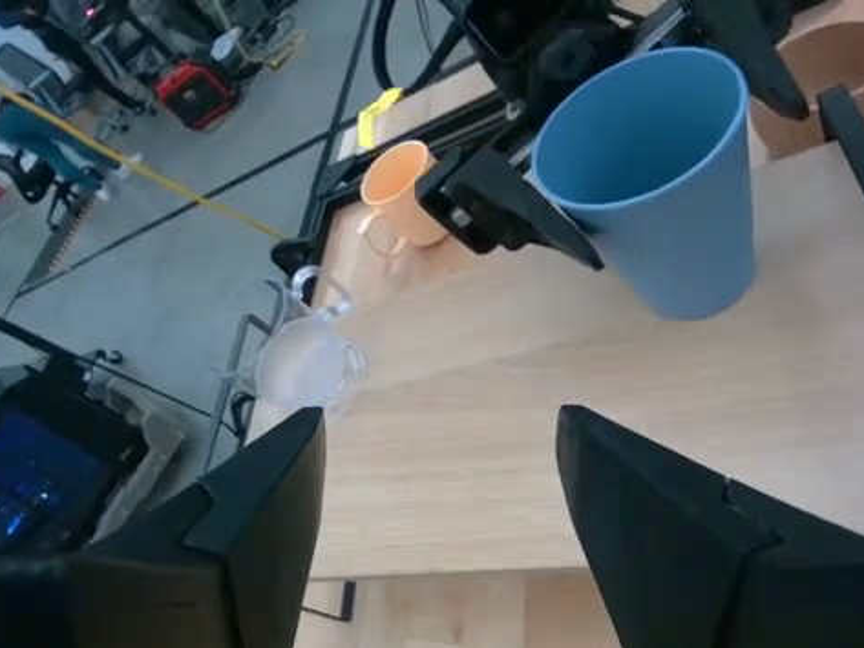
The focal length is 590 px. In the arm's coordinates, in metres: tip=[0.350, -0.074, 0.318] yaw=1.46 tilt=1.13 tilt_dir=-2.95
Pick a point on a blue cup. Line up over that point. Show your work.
Blue cup: pixel (638, 156)
Going straight down, the gripper lands at: (673, 638)
Gap right in the image ~ 0.055 m, after correcting for the viewing angle (in raw pixels, the point is left of the landing spot)
Gap up in the image ~ 0.174 m
Image right, in the arm's axes = (cos(yaw), sin(yaw)) = (cos(1.46), sin(1.46)) = (0.111, 0.994)
Image up, in the arm's axes = (-sin(yaw), cos(yaw)) = (-0.994, 0.111)
Move = gap right * image right + gap up * image up = 0.055 * (0.111, 0.994) + 0.174 * (-0.994, 0.111) = (-0.167, 0.074) m
Goal = tip + move = (0.350, -0.074) + (-0.167, 0.074) = (0.183, 0.000) m
Distance to move = sqrt((-0.167)**2 + 0.074**2) = 0.183 m
Already lined up (within 0.02 m)? 0.183 >= 0.02, so no
